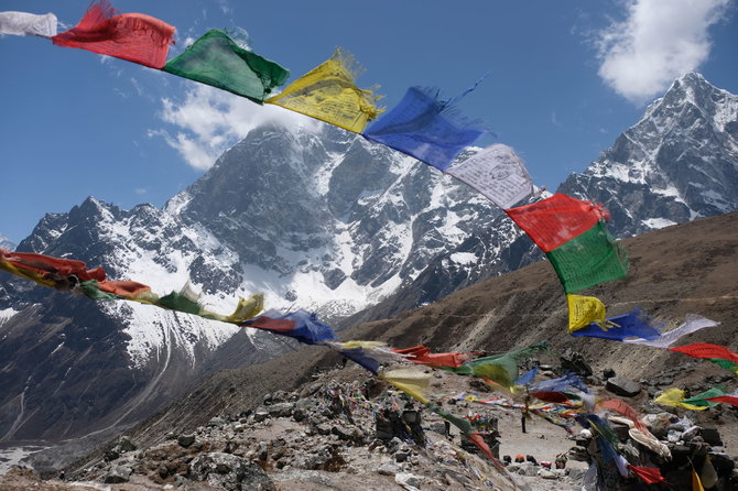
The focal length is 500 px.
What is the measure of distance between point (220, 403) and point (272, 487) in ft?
196

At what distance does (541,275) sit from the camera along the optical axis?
68.5 metres

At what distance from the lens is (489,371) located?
6.66 meters

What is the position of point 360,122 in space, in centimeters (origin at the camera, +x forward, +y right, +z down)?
(560, -9, -138)

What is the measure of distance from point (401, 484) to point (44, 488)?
5280 mm

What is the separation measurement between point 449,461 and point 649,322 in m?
5.59

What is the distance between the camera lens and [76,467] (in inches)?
2089

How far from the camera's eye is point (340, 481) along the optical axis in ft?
27.2

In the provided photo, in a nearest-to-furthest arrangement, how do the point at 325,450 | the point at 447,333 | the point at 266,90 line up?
the point at 266,90
the point at 325,450
the point at 447,333

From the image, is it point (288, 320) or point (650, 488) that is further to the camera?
point (650, 488)

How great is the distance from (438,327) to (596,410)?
2315 inches

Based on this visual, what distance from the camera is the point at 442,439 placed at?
14227mm

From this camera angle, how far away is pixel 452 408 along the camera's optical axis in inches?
864

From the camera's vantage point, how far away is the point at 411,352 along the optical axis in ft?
21.1

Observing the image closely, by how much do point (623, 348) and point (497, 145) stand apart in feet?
116

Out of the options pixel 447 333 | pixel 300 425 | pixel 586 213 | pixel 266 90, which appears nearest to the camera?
pixel 266 90

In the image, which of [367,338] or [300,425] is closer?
[300,425]

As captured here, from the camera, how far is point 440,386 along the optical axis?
85.5 ft

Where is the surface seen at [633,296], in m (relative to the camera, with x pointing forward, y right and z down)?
(47.06, 25.05, 4.84)

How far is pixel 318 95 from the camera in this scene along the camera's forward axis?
551 centimetres

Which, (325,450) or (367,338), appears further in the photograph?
(367,338)

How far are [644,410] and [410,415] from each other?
12.4 m

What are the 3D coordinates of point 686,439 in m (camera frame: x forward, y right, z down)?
(7.49, 4.78, 2.93)
